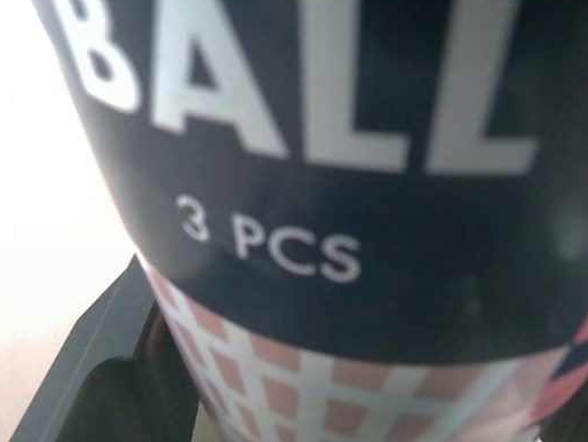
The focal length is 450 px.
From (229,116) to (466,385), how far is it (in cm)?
3.9

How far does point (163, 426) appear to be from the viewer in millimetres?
66

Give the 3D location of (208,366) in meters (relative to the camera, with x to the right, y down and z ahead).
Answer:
(-0.011, 0.018, 0.057)

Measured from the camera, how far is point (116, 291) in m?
0.07

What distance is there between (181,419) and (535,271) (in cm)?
5.5

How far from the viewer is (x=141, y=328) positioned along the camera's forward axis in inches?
2.39

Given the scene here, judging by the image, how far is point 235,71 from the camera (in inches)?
1.37

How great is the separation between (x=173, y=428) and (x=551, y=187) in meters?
0.06

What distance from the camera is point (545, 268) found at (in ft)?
0.13

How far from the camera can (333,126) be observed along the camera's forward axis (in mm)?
35

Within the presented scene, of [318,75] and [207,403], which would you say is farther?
[207,403]

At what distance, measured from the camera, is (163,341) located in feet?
0.21

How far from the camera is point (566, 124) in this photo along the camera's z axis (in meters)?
0.03

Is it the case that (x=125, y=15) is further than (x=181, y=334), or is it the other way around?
(x=181, y=334)

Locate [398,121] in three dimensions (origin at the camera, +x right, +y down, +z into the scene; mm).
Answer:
(8, -8, 34)

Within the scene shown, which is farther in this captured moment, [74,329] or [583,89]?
[74,329]
